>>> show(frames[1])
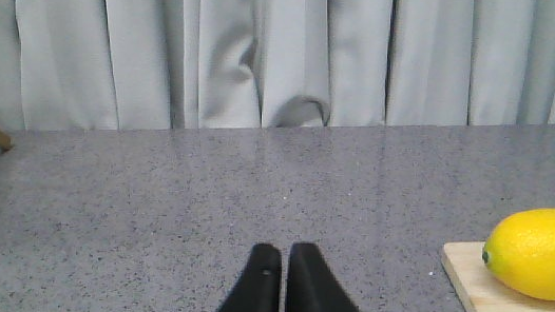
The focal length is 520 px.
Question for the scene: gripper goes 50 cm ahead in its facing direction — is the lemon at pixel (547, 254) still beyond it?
no

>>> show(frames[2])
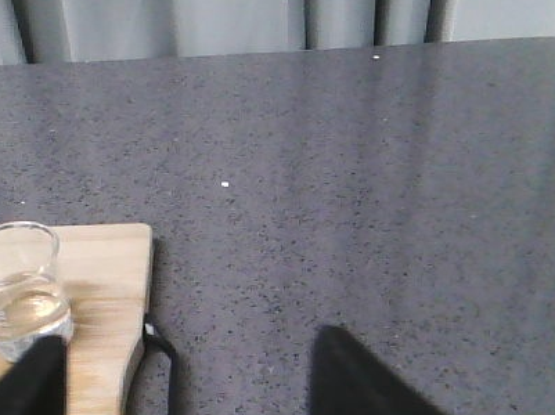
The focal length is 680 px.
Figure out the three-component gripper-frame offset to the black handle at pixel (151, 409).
left 2.1 cm, down 15.4 cm, forward 18.9 cm

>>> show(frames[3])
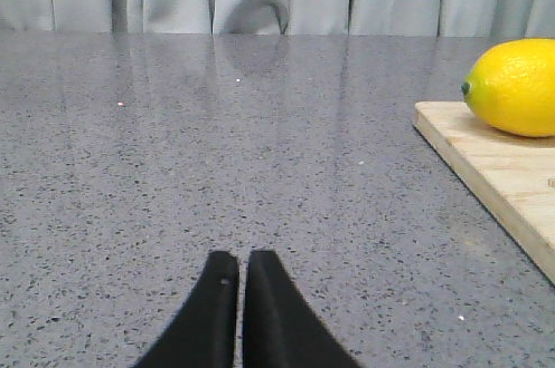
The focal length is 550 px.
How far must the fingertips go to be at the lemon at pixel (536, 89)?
29.3 cm

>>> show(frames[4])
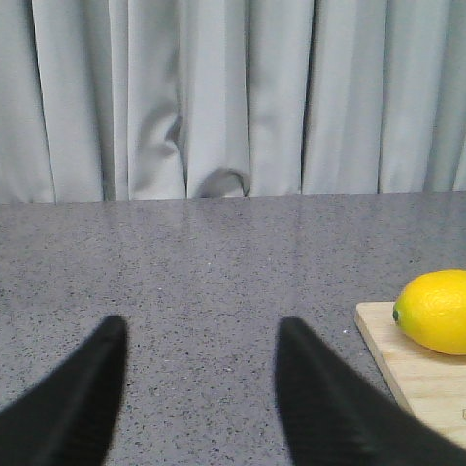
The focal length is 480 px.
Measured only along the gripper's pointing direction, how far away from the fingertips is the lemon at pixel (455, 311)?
21.2 cm

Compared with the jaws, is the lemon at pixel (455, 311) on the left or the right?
right

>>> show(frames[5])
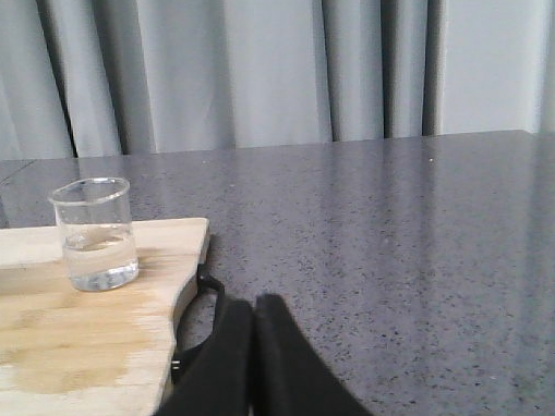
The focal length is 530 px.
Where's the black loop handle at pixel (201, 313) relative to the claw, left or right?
left

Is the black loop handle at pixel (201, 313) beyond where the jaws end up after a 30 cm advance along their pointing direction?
no

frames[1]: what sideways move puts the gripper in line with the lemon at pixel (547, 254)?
right 18.6 cm

